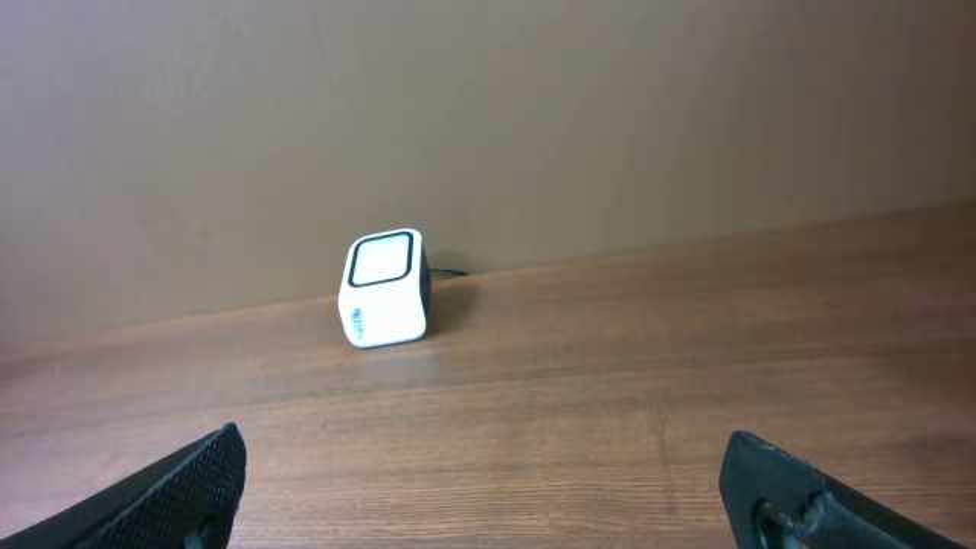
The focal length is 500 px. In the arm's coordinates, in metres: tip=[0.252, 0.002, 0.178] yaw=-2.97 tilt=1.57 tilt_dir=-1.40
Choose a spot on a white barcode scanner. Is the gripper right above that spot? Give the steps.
White barcode scanner: pixel (385, 292)
Going straight down, the gripper lands: below the image
Error right in the image ≈ -0.132 m
Error up in the image ≈ 0.385 m
Image right, in the arm's axes = (cos(yaw), sin(yaw)) = (cos(-2.97), sin(-2.97)) = (-0.985, -0.171)
Image up, in the arm's axes = (-sin(yaw), cos(yaw)) = (0.171, -0.985)
Move = error right · image right + error up · image up = -0.132 · (-0.985, -0.171) + 0.385 · (0.171, -0.985) = (0.196, -0.357) m
New position = tip + move = (0.252, 0.002) + (0.196, -0.357) = (0.448, -0.355) m
Length of the move = √(0.196² + (-0.357)²) = 0.407 m
Lined up (within 0.02 m)? 0.407 ≥ 0.02, so no
